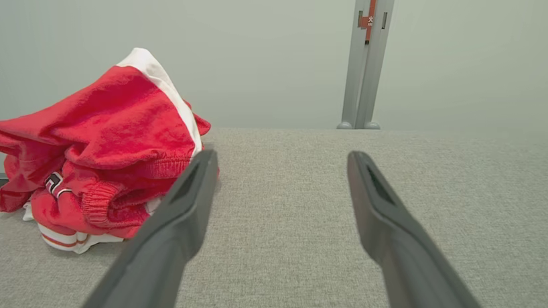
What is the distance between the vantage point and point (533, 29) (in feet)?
2.284

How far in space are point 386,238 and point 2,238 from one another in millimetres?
374

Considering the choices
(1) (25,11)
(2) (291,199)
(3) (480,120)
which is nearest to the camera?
(2) (291,199)

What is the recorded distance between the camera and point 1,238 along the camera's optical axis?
0.305 meters

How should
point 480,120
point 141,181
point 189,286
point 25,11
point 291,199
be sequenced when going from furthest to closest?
point 480,120
point 25,11
point 291,199
point 141,181
point 189,286

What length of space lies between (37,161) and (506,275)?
0.406 meters

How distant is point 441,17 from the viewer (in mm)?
682

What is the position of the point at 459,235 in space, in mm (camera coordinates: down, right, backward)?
(74, 169, -298)

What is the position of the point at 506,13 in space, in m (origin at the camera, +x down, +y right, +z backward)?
(-0.300, 0.496, -0.678)

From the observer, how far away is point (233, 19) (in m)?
0.676

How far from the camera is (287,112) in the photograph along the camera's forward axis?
30.91 inches

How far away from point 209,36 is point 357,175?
67.3 centimetres

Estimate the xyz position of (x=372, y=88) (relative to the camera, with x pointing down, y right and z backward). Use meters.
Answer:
(-0.155, 0.231, -0.762)

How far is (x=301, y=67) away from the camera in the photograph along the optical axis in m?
0.731

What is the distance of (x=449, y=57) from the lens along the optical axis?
72.5 cm

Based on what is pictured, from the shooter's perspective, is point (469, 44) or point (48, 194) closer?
point (48, 194)

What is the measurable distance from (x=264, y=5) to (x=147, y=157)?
0.519m

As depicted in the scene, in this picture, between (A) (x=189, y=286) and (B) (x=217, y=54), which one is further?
(B) (x=217, y=54)

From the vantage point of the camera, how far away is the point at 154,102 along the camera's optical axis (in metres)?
0.290

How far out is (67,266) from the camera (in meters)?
0.271

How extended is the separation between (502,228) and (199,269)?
28.0cm

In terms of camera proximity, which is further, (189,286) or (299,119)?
(299,119)

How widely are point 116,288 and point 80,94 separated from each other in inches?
10.23
